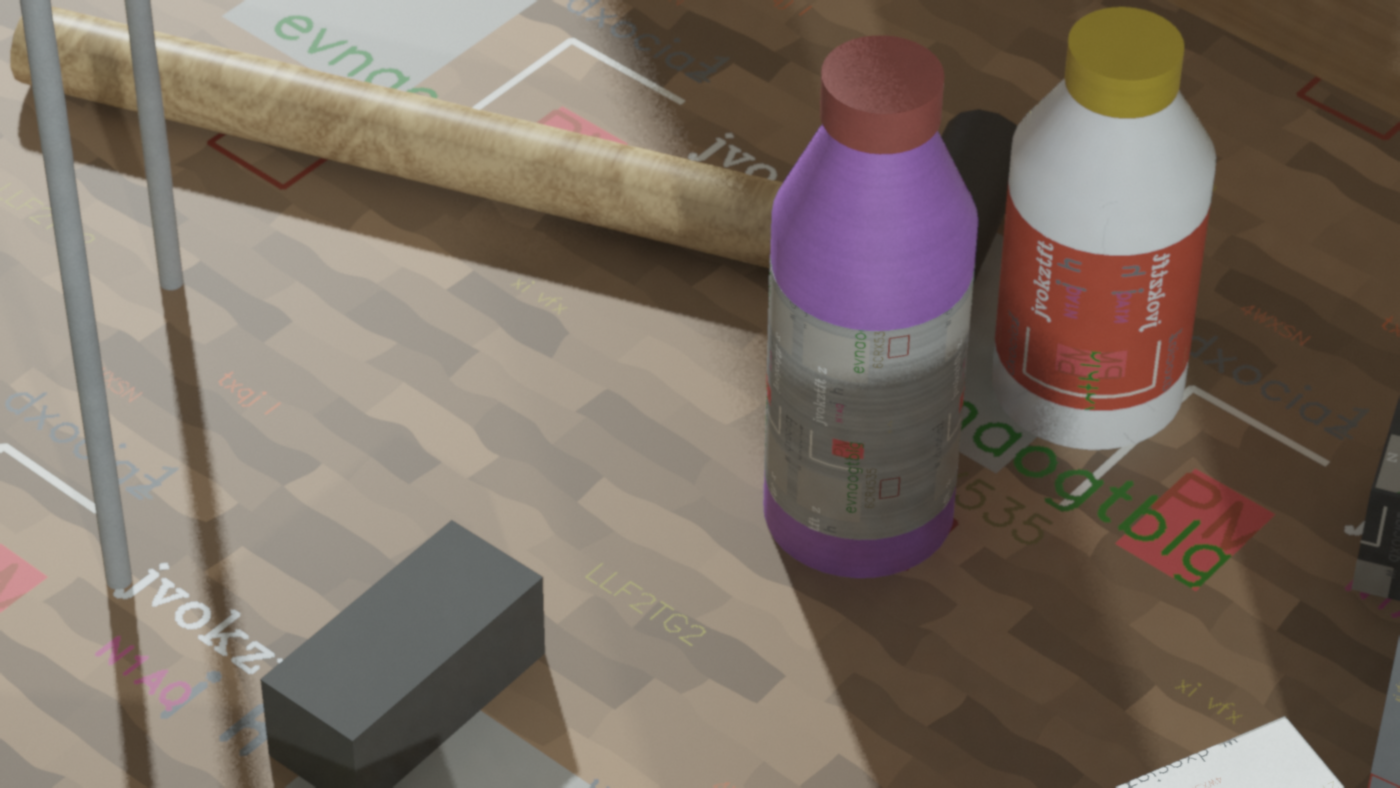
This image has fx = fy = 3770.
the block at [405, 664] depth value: 947 millimetres
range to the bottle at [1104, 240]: 991 millimetres
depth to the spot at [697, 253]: 1101 millimetres
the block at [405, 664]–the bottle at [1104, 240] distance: 215 millimetres
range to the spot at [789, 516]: 1006 millimetres
